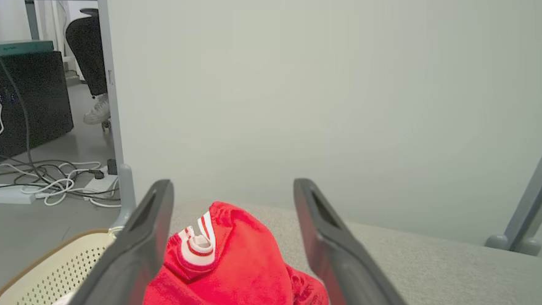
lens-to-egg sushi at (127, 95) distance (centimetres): No egg sushi visible
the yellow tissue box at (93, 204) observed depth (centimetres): Not in view
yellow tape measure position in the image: Not in view
pixel of the garment: (216, 300)
